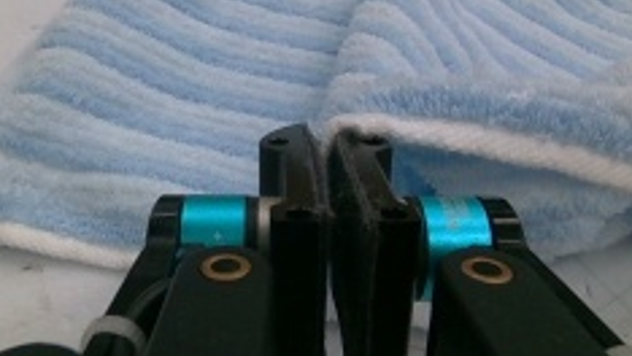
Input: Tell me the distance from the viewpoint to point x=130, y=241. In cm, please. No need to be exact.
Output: Its depth is about 15 cm.
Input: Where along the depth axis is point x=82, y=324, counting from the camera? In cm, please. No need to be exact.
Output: 14 cm or so.
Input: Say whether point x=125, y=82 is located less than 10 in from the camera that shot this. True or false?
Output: true
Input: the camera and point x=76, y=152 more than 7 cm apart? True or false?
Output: true
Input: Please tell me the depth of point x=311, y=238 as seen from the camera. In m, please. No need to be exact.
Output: That's 0.08 m.
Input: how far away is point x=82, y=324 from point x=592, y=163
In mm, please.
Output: About 120 mm apart.
